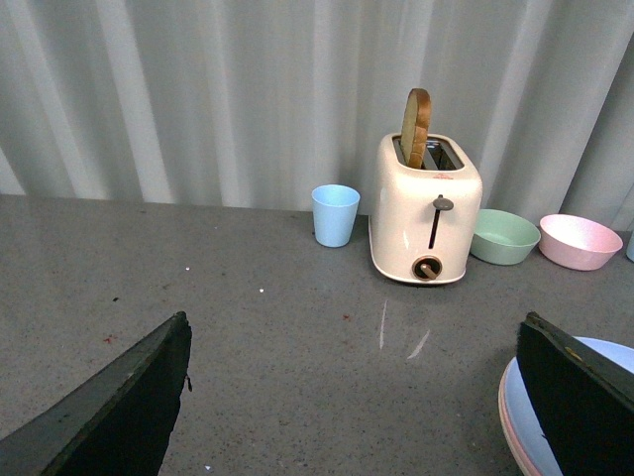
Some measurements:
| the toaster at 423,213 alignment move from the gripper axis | 12.9 cm to the right, 15.1 cm down |
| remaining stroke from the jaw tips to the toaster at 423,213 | 38.2 cm |
